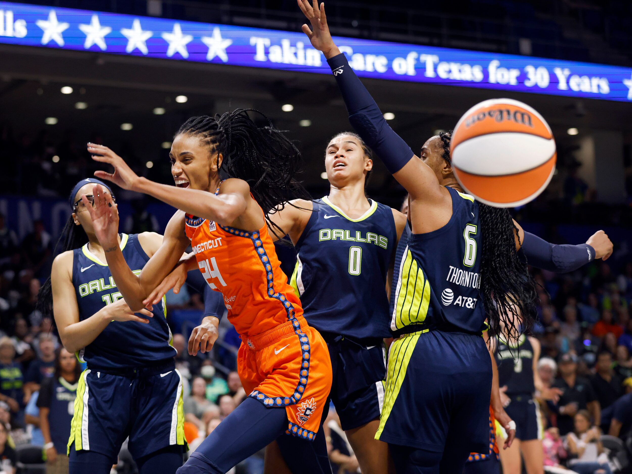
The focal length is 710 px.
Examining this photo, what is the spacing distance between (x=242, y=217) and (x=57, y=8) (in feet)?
25.2

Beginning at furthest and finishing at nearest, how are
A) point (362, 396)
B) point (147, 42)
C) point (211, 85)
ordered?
point (211, 85), point (147, 42), point (362, 396)

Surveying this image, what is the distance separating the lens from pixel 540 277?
50.5 feet

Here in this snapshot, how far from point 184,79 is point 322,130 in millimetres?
5785

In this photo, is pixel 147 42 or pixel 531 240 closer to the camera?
pixel 531 240

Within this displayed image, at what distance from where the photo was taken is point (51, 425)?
24.2ft

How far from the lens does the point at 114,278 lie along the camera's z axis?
10.7 ft

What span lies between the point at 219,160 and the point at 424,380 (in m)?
1.39

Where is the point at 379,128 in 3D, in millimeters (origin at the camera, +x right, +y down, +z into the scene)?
(277, -473, 3115)

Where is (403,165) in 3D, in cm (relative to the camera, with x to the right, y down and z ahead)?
(38, -31, 306)

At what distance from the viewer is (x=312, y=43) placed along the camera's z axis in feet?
10.8

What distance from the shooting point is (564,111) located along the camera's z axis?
1481 cm

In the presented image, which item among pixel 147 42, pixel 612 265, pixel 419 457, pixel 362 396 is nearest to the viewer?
pixel 419 457

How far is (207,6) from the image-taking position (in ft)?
37.9

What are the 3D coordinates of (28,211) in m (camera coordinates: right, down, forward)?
(-5.09, -0.45, 12.68)

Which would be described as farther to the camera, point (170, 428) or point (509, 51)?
point (509, 51)

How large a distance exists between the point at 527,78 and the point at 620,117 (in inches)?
196

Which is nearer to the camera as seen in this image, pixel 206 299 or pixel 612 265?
pixel 206 299

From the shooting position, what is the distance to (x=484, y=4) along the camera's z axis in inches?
594

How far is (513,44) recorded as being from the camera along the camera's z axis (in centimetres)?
1363

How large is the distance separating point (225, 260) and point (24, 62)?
9.56 m

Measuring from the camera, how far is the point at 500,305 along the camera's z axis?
374 cm

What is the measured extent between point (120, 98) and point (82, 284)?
12.3m
